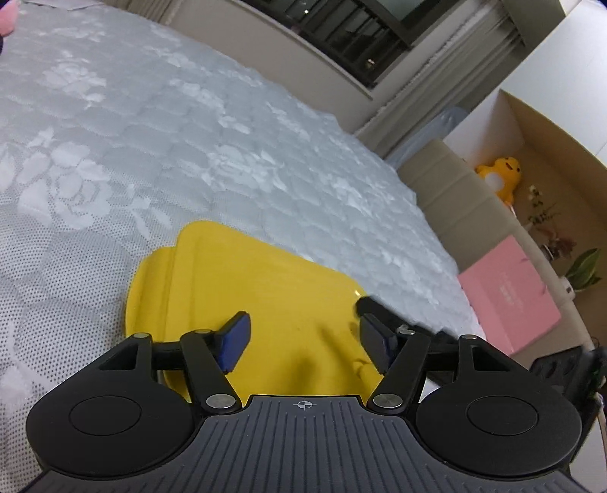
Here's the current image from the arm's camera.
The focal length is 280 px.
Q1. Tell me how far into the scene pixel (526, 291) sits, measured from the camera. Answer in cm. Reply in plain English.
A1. It's roughly 68.1 centimeters from the lens.

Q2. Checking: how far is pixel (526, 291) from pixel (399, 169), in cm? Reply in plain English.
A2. Looks like 101.4 centimeters.

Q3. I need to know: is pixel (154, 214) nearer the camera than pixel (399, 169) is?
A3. yes

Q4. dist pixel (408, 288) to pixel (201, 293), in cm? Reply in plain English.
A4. That's roughly 48.1 centimeters.

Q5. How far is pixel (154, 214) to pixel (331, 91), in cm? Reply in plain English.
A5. I get 202.5 centimeters.

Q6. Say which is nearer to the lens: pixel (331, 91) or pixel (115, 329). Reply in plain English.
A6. Pixel (115, 329) is the nearer one.

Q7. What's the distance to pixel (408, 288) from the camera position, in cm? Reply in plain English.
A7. Its depth is about 54.6 centimeters.

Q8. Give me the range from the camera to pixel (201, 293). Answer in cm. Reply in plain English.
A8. The camera is 15.1 centimeters from pixel (201, 293).

